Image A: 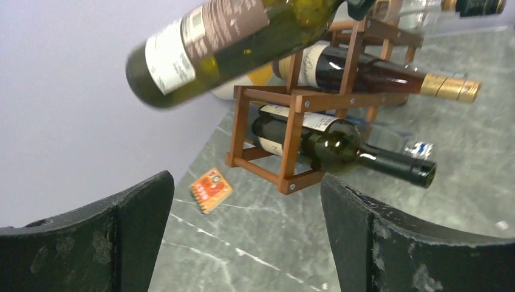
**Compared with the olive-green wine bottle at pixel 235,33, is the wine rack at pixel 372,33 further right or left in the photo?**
Right.

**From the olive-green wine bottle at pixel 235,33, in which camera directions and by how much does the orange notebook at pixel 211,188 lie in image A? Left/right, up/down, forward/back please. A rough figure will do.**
86 millimetres to the left; 188 millimetres down; 389 millimetres forward.

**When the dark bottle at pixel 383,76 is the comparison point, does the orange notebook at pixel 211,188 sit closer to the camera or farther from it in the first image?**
Farther.

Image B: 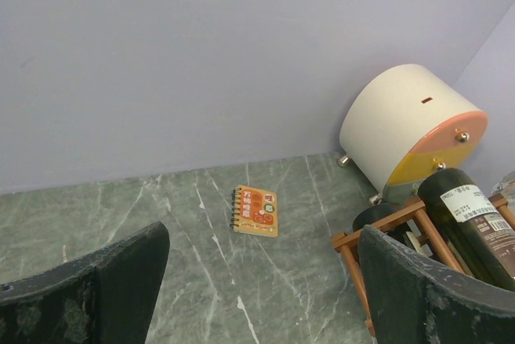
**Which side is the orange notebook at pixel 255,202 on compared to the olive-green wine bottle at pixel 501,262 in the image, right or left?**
Left.

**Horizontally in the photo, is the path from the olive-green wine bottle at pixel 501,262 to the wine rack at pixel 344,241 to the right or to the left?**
Left.

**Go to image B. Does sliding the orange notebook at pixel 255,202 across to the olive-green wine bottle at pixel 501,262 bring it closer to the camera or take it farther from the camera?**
Closer.

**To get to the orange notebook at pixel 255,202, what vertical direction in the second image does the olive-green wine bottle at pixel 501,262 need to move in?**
Up.

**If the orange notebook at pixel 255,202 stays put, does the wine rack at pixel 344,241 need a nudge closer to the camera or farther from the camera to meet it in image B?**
Farther.

